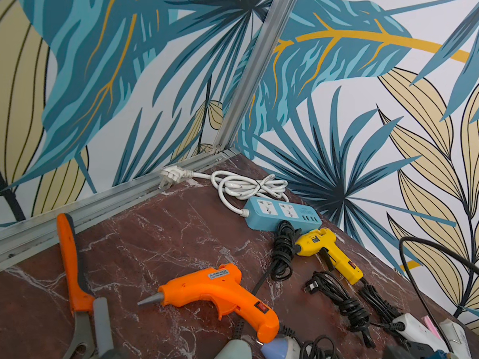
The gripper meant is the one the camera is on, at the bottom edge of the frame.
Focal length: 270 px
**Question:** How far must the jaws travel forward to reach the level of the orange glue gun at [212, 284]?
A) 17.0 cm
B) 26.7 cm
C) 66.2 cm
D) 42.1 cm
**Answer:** A)

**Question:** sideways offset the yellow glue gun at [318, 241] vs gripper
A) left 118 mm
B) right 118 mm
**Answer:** B)

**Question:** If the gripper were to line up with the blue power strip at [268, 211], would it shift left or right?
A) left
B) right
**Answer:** B)

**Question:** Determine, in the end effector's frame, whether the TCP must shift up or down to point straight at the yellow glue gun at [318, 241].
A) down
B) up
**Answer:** A)

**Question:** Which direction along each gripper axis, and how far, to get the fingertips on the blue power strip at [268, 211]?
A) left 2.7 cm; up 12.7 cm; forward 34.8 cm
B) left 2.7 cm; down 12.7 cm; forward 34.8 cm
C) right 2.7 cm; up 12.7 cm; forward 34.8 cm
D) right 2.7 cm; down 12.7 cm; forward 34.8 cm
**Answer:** D)

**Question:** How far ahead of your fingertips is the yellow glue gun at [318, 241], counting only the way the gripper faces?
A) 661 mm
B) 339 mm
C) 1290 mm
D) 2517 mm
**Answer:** B)

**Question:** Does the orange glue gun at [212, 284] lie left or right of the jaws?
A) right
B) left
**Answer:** B)

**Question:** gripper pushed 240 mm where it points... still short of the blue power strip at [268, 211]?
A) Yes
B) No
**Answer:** A)

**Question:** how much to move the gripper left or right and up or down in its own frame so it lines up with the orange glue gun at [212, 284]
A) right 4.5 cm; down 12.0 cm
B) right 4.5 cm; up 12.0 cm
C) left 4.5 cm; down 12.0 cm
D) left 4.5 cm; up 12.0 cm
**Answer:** C)

